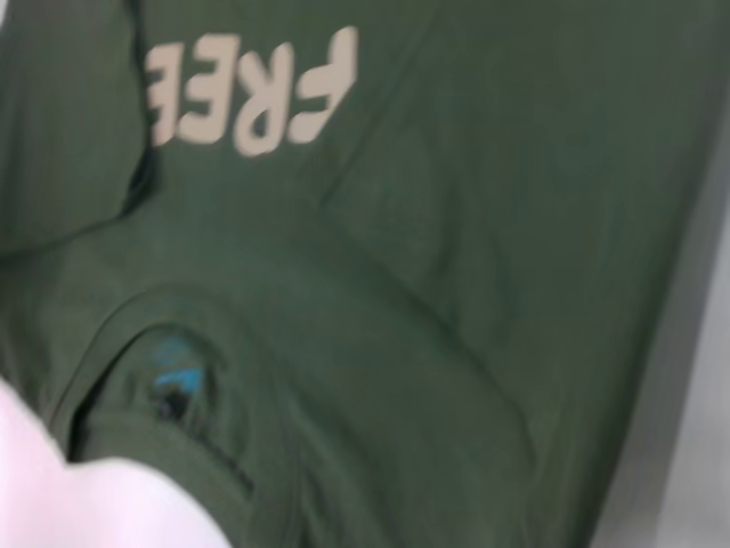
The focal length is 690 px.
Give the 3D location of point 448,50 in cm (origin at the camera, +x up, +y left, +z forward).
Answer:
(8.4, -2.9, 25.9)

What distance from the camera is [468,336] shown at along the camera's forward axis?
0.243 metres

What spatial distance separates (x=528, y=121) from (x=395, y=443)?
124 millimetres

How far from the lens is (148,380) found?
34.0 centimetres

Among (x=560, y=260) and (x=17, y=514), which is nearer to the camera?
(x=560, y=260)

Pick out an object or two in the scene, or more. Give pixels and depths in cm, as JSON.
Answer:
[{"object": "collar", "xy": [170, 384], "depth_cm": 33.0}]

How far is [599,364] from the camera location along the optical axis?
213mm

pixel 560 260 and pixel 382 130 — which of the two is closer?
pixel 560 260

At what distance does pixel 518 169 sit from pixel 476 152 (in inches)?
0.72

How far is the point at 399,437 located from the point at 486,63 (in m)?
0.139

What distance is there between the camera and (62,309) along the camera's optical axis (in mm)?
401

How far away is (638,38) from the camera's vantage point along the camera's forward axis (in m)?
0.215

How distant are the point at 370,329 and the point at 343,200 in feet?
0.183

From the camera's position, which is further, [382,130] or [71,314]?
[71,314]

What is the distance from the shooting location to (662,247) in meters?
0.205

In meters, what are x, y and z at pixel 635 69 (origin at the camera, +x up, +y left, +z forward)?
(0.064, -0.081, 0.215)

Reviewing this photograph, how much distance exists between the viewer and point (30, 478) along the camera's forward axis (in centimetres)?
41.0

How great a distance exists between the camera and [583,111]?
22.5cm
